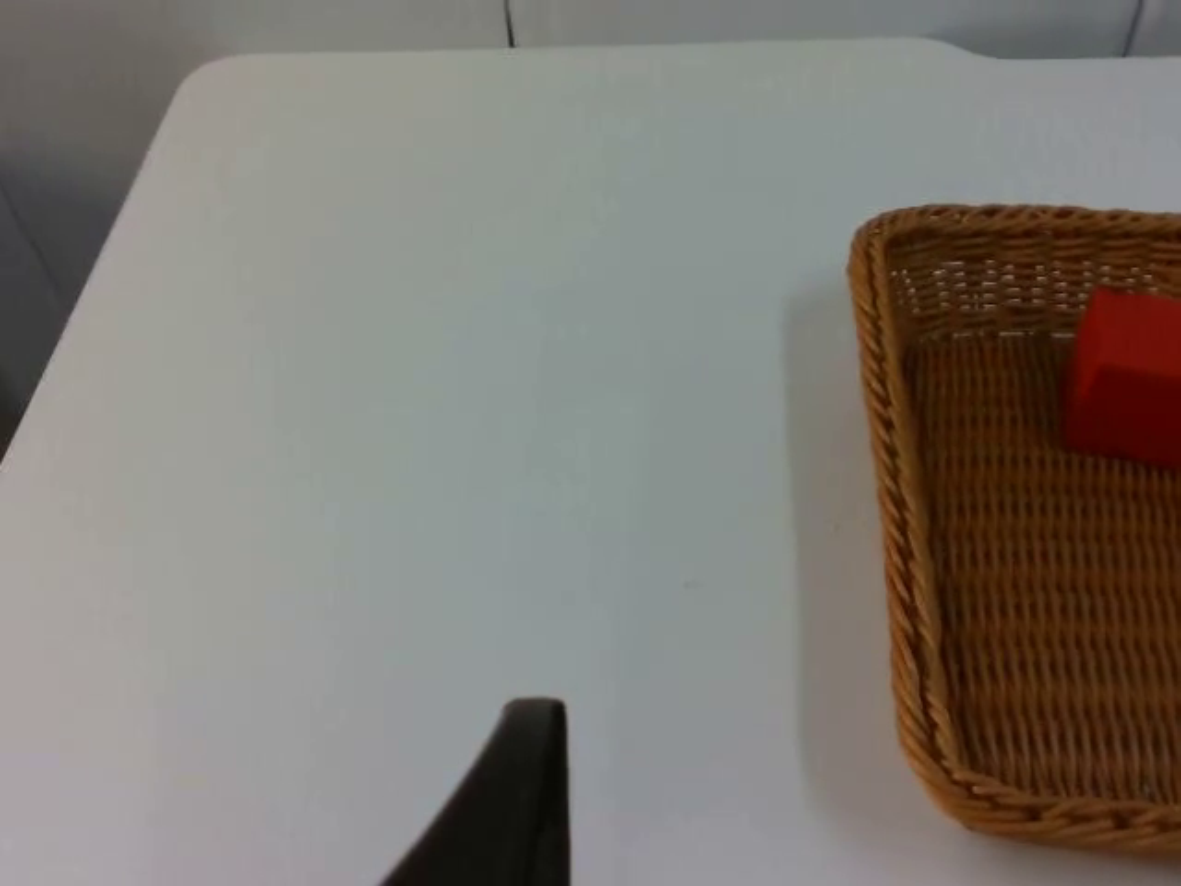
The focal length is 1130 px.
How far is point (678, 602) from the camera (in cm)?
46.3
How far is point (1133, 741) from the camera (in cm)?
40.4
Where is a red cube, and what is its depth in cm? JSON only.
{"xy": [1121, 410], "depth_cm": 46.1}
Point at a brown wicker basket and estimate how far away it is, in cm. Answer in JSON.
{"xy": [1036, 552], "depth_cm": 45.5}
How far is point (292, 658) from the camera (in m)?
0.453
